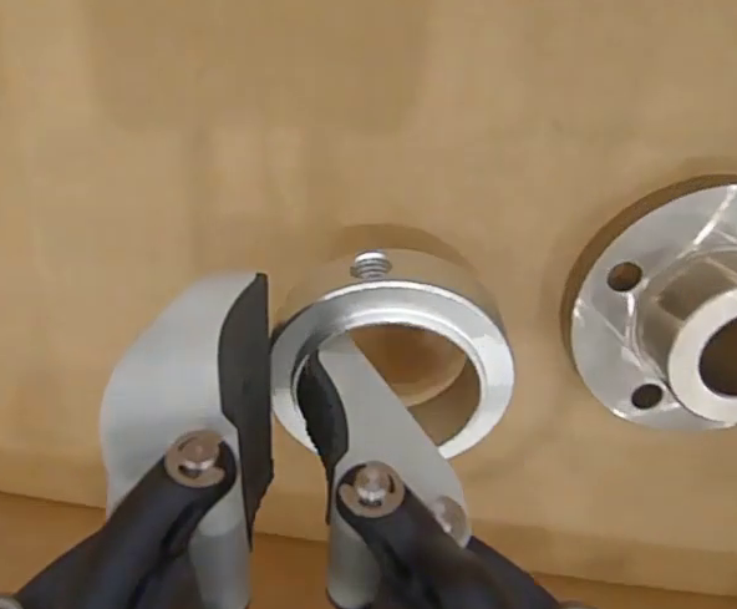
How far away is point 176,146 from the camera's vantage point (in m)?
0.13

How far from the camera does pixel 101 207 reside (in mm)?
132

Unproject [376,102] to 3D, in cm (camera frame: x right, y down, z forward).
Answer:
(0.1, -4.0, 12.2)

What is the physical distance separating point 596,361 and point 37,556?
156 mm

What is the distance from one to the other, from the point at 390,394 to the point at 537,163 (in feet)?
0.18

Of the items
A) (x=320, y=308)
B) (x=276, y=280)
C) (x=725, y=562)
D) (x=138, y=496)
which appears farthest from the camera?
(x=725, y=562)

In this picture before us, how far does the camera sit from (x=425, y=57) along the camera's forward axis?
11.8 cm

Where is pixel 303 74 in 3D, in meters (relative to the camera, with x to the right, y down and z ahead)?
(-0.013, -0.046, 0.120)

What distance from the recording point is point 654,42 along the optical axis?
4.58 inches

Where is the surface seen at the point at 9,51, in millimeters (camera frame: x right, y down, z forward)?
(-76, -55, 119)

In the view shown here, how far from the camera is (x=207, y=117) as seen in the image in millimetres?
124

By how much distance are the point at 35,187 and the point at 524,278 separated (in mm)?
113

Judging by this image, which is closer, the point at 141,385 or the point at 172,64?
the point at 141,385

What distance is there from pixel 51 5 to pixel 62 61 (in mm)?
11

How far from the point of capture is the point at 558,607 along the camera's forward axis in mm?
79

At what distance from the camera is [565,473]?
0.16m

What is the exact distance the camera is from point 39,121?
0.12 m

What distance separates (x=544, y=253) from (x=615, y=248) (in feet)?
0.04

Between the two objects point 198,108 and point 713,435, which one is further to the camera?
point 713,435

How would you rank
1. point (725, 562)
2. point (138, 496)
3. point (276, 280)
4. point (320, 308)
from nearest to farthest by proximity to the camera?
point (138, 496) < point (320, 308) < point (276, 280) < point (725, 562)

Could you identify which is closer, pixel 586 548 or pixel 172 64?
pixel 172 64

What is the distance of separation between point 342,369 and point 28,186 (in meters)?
0.09

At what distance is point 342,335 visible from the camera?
119 millimetres
